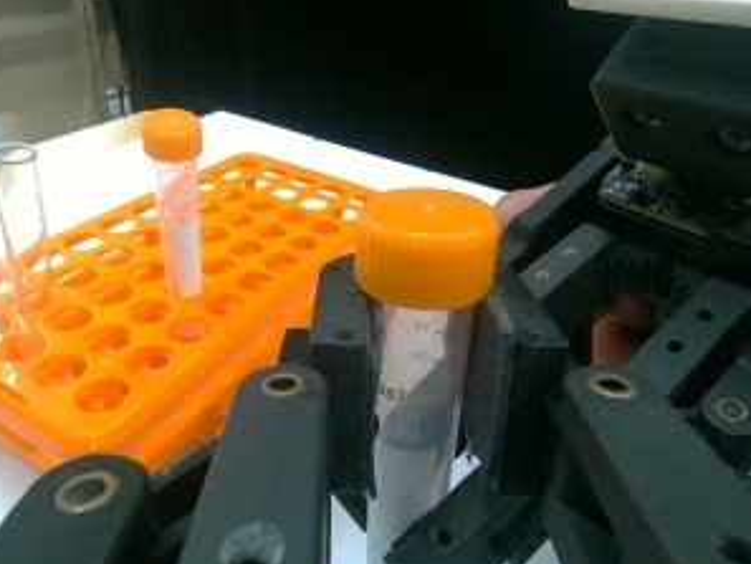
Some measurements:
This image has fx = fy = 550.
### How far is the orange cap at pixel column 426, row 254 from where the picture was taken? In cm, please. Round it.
about 8 cm

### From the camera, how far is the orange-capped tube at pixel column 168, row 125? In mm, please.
about 193 mm

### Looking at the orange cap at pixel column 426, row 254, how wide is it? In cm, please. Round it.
about 2 cm

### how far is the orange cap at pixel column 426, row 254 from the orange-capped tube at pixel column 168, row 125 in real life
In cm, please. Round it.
about 14 cm

